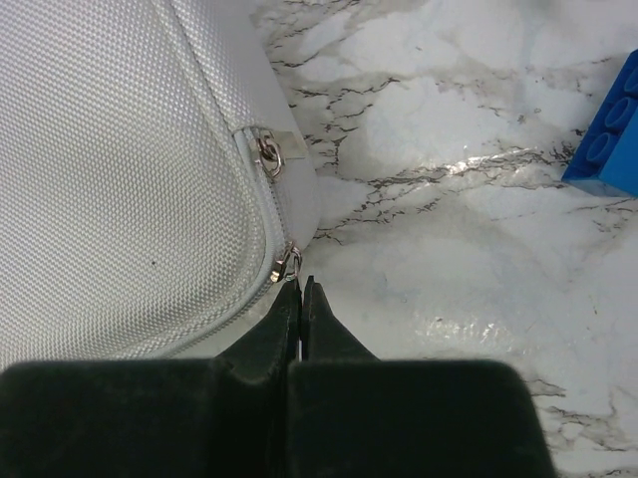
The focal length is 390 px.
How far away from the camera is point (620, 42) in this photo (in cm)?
17.6

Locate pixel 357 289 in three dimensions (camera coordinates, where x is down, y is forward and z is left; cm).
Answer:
(2.5, 20.6, -1.9)

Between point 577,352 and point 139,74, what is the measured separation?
0.743 ft

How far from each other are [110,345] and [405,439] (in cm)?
12.2

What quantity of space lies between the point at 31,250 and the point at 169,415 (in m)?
0.119

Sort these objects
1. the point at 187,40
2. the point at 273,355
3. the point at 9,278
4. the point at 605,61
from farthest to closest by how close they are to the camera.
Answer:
the point at 605,61 > the point at 9,278 > the point at 187,40 > the point at 273,355

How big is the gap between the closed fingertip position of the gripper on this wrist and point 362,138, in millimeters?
89

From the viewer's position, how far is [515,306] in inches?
7.78

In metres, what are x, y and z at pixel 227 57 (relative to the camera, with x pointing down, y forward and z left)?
(-0.050, 0.106, 0.026)

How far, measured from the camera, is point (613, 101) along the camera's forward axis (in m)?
0.175

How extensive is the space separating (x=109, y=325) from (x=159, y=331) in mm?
16

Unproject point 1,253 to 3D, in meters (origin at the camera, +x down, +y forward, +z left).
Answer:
(0.004, 0.122, 0.101)

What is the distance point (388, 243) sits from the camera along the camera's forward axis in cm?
20.1

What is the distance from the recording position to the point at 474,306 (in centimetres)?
20.0

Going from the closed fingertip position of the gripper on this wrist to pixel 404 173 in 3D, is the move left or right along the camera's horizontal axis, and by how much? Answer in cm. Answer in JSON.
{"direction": "right", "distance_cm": 4.7}

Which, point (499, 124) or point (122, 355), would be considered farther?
point (499, 124)

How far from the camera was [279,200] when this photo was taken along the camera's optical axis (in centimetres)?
11.1

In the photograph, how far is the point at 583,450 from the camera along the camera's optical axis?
20.4 cm

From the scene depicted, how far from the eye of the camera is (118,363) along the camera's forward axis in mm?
35

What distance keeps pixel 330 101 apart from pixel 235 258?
115 mm

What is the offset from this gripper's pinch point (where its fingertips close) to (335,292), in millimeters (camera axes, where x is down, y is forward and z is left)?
(7, 58, -13)

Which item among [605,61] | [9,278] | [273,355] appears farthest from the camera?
[605,61]

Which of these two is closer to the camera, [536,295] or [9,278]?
[9,278]

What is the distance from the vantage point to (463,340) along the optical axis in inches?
8.00

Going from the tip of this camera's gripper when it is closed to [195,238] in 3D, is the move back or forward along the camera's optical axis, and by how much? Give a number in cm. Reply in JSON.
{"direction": "back", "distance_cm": 3.7}

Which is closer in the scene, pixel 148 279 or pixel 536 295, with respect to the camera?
pixel 148 279

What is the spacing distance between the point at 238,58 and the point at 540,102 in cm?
14.8
